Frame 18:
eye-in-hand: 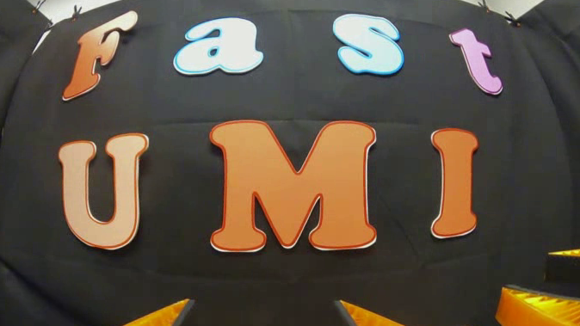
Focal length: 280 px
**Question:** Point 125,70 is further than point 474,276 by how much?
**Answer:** Depth difference is 7.9 centimeters.

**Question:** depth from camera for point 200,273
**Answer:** 49.3 centimeters or so.

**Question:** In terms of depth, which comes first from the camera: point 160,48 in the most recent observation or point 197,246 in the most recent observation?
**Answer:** Point 197,246 in the most recent observation.

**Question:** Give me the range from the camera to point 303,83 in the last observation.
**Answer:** Depth: 57.1 centimeters.

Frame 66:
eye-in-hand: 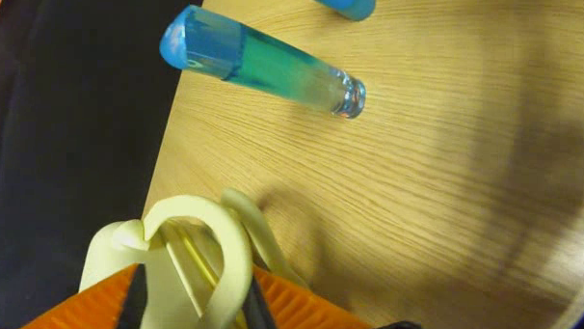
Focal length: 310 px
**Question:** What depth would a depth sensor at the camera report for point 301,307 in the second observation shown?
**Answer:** Roughly 10.6 centimeters.

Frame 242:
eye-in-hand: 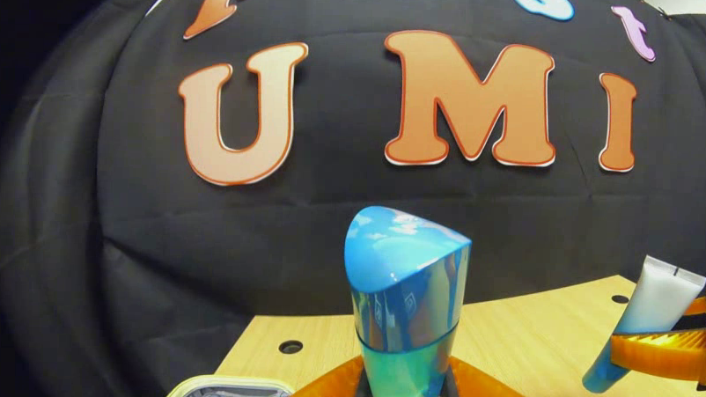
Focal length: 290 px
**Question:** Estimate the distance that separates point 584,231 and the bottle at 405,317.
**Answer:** About 76.1 centimeters, straight-line.

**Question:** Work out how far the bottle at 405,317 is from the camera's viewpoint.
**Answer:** 7.1 centimeters or so.

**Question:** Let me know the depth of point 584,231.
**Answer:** Looks like 55.2 centimeters.

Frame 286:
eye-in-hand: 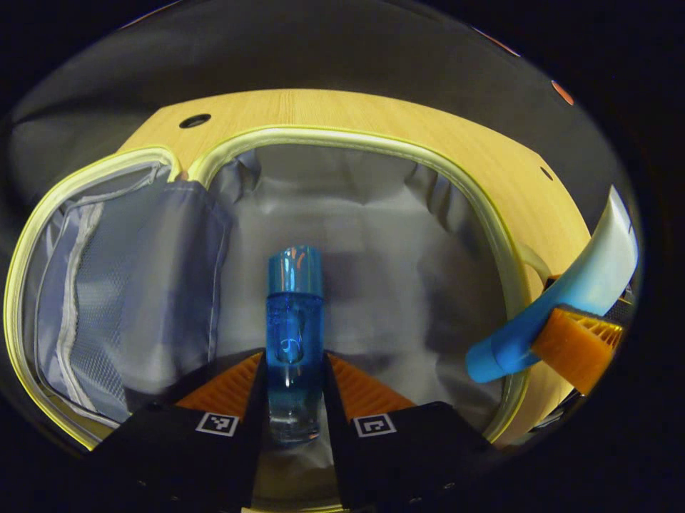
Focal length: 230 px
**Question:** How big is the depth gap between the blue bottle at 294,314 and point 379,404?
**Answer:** Something like 4.4 centimeters.

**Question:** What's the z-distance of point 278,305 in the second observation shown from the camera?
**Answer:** 10.7 centimeters.

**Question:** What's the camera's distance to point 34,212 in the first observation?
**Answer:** Somewhere near 51.2 centimeters.

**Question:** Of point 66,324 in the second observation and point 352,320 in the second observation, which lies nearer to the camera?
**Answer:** Point 66,324 in the second observation, by the look of it.

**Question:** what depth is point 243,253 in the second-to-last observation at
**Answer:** I'd say 63.9 centimeters.

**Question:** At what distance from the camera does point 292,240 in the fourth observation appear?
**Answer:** Roughly 19.5 centimeters from the viewpoint.

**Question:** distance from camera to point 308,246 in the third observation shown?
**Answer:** The depth is 61.8 centimeters.

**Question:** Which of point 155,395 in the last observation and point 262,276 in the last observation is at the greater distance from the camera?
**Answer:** Point 262,276 in the last observation is farther.

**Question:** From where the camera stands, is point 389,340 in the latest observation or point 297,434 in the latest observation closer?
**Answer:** Point 297,434 in the latest observation, I think.

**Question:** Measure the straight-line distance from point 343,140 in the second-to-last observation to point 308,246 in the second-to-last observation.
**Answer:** Close to 27.1 centimeters.

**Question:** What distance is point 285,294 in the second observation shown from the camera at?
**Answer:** 11.4 centimeters or so.

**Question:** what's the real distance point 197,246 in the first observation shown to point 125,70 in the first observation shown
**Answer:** Estimated: 52.5 centimeters.

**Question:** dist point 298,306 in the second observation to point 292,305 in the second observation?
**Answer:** Straight line: 0.2 centimeters.

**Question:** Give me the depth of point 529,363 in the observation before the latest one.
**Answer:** 38.4 centimeters or so.

